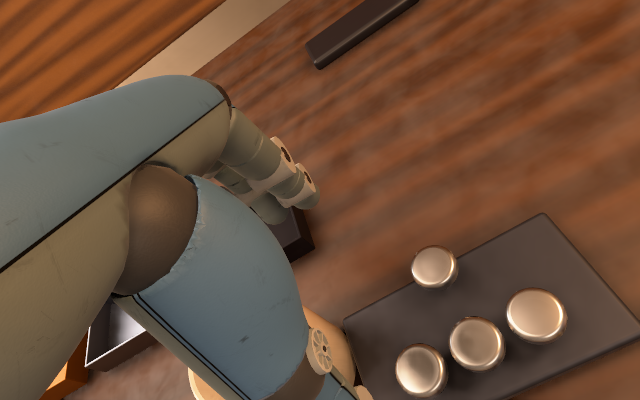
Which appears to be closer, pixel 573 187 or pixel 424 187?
pixel 573 187

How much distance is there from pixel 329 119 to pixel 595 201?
0.293m

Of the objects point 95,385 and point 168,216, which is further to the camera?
point 95,385

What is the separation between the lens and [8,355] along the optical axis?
0.071 m

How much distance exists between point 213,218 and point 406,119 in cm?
35.7

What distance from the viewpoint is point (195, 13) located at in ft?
2.975

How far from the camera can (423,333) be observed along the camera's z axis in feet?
0.990

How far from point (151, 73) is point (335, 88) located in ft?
5.777

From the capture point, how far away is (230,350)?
0.405ft

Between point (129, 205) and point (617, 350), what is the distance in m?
0.285

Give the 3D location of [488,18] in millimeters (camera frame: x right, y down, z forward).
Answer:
(186, -201, 454)

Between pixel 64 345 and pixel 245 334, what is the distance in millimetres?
51

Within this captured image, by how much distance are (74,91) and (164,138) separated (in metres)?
1.008

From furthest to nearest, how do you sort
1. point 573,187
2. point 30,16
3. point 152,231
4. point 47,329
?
1. point 30,16
2. point 573,187
3. point 152,231
4. point 47,329

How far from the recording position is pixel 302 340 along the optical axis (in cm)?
14.2

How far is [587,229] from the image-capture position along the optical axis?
297 mm

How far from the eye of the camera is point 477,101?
15.90 inches

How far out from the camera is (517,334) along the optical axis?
250mm

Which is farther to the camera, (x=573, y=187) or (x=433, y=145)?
(x=433, y=145)

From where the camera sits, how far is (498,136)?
372 millimetres

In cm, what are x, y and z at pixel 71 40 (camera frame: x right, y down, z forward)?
(-53.2, -34.2, 87.8)

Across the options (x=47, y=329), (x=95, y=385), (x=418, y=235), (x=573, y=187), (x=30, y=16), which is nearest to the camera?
(x=47, y=329)

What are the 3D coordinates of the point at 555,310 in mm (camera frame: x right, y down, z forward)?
(140, 66, 245)
